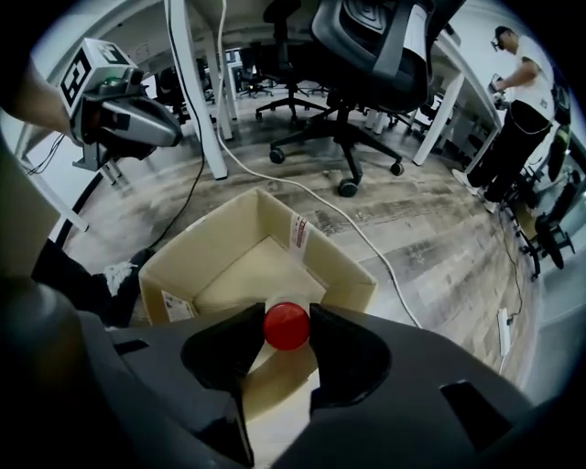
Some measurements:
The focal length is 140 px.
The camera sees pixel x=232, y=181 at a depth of 52.8 centimeters.
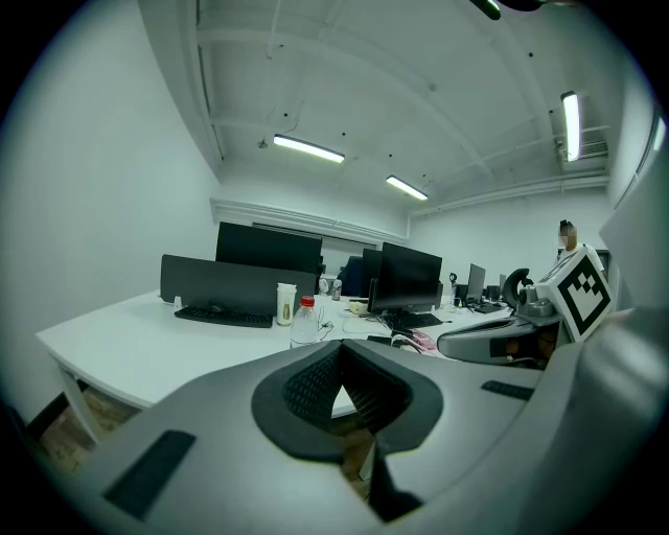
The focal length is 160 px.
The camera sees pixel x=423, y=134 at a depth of 202.7 centimeters.
